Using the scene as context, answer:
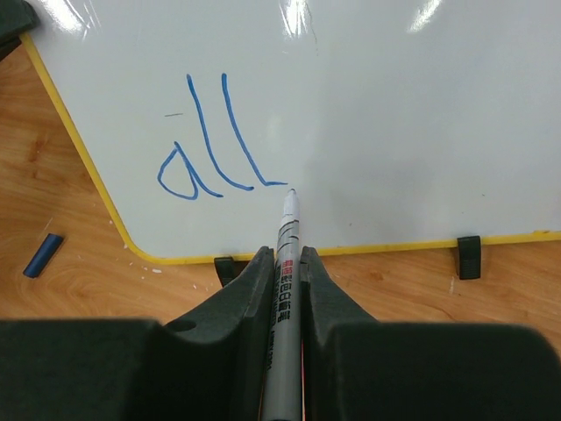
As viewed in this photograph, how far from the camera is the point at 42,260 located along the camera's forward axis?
341 mm

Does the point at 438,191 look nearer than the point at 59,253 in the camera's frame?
Yes

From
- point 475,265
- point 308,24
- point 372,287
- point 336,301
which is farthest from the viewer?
point 372,287

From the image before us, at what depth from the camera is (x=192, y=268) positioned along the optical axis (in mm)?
307

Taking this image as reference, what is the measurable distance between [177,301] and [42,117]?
0.894ft

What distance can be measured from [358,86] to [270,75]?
45 millimetres

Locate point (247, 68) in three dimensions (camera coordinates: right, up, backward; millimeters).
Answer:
(-17, 73, -195)

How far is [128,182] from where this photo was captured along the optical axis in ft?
0.811

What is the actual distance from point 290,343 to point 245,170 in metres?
0.148

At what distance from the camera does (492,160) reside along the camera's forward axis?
0.196 meters

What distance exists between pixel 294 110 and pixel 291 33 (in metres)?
0.038

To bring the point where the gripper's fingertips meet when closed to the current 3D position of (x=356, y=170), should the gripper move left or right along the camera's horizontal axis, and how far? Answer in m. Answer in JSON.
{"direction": "right", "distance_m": 0.040}

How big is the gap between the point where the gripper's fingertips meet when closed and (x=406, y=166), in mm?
98

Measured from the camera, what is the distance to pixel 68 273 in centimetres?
33.8

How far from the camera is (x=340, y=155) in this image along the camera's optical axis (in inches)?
8.30

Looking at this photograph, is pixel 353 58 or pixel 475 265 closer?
pixel 353 58

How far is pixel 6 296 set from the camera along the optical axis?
34.7 centimetres

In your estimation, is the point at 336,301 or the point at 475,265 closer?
the point at 336,301

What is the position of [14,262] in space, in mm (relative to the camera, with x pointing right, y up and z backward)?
(-243, -48, -359)

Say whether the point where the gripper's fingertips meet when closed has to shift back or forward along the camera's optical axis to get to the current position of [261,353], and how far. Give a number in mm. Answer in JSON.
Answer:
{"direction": "back", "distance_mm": 57}

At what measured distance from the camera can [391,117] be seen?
19.4cm

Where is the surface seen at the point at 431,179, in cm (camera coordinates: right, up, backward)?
(8.6, 1.8, -20.8)

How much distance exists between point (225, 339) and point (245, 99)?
0.537 feet

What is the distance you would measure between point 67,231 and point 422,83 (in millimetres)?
325

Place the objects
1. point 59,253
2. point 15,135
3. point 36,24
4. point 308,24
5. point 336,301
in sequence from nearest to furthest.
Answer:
point 336,301, point 308,24, point 36,24, point 59,253, point 15,135

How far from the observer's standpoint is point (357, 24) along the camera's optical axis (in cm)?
17.4

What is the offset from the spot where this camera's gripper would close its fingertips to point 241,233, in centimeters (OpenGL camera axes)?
(-2.9, 0.3, -10.4)
